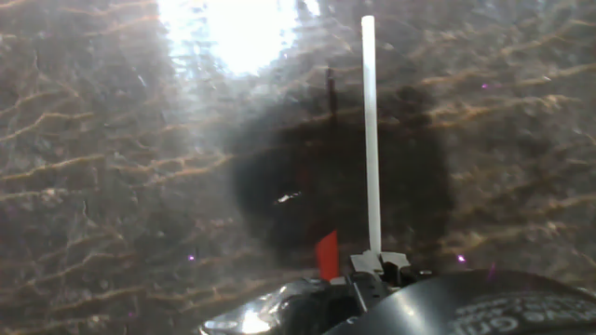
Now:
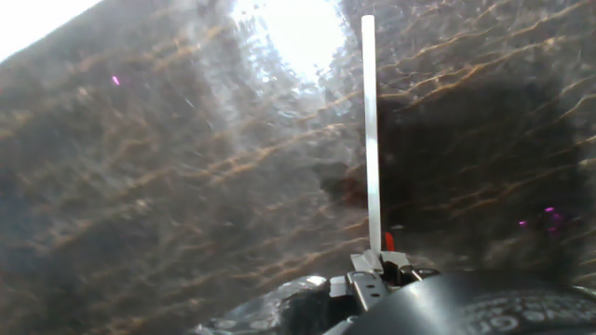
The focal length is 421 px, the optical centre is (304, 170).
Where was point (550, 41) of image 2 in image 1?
[553, 98]
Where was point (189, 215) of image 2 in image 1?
[113, 218]
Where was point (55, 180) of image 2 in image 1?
out of view
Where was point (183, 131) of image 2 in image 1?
[127, 114]
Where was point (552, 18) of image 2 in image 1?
[560, 74]
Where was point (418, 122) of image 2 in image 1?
[405, 157]
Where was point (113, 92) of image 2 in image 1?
[41, 47]
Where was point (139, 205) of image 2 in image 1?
[47, 194]
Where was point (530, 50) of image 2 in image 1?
[532, 104]
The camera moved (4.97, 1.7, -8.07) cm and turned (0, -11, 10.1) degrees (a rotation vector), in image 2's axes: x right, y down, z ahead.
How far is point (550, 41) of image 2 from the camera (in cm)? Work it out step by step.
In image 1: (553, 98)
Lens distortion: small
Corrected for the turn = (553, 98) rotated by (0, 11, -10.1) degrees = (657, 31)
Parallax in x = 657 - 550 = 107 px
Pixels from centre = 657 - 304 = 353 px
Depth = (focal length * move right - pixels from centre * move ahead) / parallax = (421 * 4.97 - 353 * (-8.07)) / 107 = (2092.37 - (-2848.71)) / 107 = 4941.08 / 107 = 46.2 cm
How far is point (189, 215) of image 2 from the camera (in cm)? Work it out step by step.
In image 1: (113, 218)
Lens distortion: small
Corrected for the turn = (113, 218) rotated by (0, 11, -10.1) degrees = (214, 239)
Parallax in x = 214 - 189 = 25 px
Pixels from centre = 214 - 304 = -90 px
Depth = (focal length * move right - pixels from centre * move ahead) / parallax = (421 * 4.97 - (-90) * (-8.07)) / 25 = (2092.37 - 726.3) / 25 = 1366.07 / 25 = 54.6 cm
